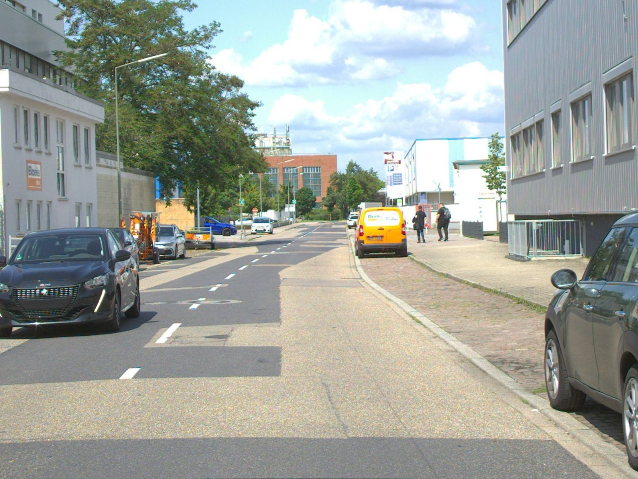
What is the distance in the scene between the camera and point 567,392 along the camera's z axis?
423 inches

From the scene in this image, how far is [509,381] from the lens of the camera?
13179mm

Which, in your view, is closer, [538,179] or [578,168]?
[578,168]

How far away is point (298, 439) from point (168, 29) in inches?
2611

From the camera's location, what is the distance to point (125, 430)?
9690 mm

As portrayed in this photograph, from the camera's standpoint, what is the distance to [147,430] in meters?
9.75

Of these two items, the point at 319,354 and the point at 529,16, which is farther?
the point at 529,16

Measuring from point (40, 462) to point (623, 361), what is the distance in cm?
363

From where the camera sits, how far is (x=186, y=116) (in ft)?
233

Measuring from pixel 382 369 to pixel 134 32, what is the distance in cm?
5859

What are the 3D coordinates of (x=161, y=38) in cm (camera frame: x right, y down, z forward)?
(-829, -1050, 7176)

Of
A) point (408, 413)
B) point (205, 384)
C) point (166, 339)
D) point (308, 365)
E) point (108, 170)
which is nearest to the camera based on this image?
point (408, 413)

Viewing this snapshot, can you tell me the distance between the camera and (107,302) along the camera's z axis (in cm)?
1865

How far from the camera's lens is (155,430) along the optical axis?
9.66 metres

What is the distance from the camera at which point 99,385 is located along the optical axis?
496 inches

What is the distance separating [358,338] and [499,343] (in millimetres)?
1875

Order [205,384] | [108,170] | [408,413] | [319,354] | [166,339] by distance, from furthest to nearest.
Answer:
[108,170] > [166,339] > [319,354] > [205,384] > [408,413]

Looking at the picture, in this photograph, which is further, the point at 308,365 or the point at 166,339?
the point at 166,339

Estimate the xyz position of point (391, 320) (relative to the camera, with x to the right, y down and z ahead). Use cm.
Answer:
(110, 121, 2062)

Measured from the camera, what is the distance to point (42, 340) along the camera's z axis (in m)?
18.0

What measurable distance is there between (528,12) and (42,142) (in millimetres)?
17834

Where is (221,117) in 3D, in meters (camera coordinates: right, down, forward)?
(-5.57, -6.93, 77.72)

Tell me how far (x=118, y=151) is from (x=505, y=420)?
56.5 m
